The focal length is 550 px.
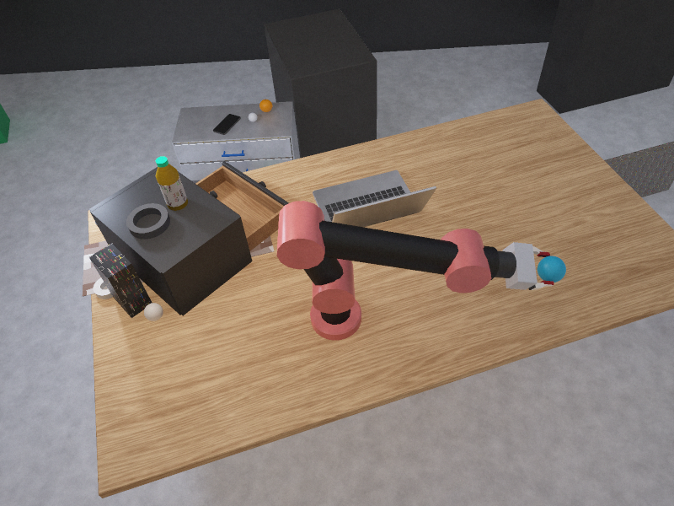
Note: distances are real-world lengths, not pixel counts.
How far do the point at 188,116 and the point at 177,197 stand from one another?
52.52 inches

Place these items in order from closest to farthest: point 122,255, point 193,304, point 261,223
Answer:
1. point 122,255
2. point 193,304
3. point 261,223

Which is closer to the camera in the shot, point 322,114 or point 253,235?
point 253,235

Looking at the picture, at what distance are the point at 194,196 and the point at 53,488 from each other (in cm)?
140.7

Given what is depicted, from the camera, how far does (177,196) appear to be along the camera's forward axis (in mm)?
1500

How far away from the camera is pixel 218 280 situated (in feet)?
5.167

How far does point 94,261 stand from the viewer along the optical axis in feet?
4.726

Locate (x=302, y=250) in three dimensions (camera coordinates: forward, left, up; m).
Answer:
(1.195, 0.074, 0.006)

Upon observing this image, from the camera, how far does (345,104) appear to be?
2.885m

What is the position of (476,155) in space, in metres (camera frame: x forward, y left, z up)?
(1.915, -0.485, 0.338)

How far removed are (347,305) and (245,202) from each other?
0.614 metres

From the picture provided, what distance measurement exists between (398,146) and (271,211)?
21.11 inches

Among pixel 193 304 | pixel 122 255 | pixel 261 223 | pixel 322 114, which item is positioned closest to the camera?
pixel 122 255

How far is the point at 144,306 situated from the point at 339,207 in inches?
26.00

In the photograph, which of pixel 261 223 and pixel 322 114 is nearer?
pixel 261 223

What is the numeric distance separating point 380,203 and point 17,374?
1.946 m

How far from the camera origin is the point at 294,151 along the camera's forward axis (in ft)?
8.787

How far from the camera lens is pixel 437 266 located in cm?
127.1

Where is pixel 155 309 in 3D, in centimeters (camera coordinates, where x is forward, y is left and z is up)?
(150.0, 49.4, -15.3)

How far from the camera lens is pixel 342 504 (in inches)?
80.89

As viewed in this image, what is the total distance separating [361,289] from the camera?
1.566 meters

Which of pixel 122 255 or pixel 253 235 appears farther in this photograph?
pixel 253 235

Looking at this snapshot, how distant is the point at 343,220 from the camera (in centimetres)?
159.2
